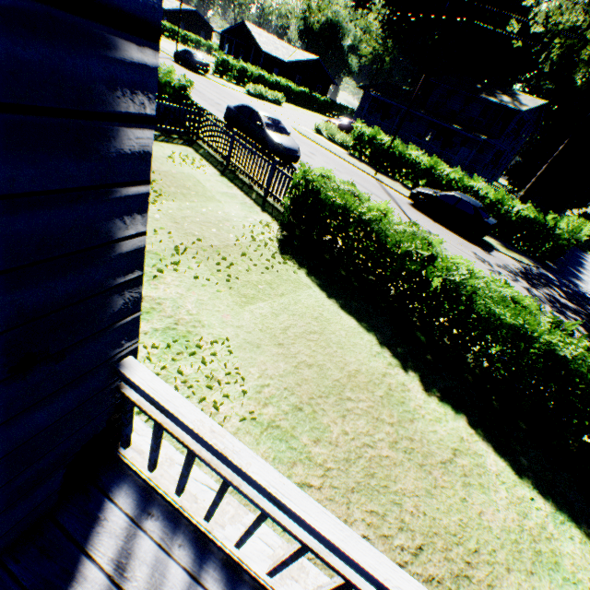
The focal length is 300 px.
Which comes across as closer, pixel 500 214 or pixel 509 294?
pixel 509 294

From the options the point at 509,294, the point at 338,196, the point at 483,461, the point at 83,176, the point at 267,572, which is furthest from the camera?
the point at 338,196

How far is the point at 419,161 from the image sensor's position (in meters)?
21.4

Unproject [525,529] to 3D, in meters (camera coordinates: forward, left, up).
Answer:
(3.97, -3.11, -3.16)

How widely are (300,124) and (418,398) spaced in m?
30.0

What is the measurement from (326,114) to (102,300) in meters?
61.2

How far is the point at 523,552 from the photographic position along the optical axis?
371 centimetres

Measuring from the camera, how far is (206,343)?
449 cm

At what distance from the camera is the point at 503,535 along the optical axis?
3803 mm

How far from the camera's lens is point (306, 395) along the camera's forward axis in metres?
4.41

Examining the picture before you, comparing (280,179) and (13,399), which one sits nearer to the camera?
(13,399)

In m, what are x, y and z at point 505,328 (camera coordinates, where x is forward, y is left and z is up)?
(5.34, -3.81, -0.61)

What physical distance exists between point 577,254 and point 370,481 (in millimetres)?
34166

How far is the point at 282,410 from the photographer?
13.3ft

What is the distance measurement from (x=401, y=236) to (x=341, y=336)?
2.60 meters

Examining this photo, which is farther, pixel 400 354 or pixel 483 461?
pixel 400 354

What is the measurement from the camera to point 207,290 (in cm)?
543

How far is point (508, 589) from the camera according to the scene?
3.33m

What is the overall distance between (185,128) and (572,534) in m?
15.2

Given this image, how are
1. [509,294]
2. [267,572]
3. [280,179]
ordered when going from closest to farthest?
[267,572]
[509,294]
[280,179]

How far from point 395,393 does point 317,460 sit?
6.74 ft

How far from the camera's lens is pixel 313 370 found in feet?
15.9

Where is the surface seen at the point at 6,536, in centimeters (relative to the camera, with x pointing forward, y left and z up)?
(161, 157, -132)
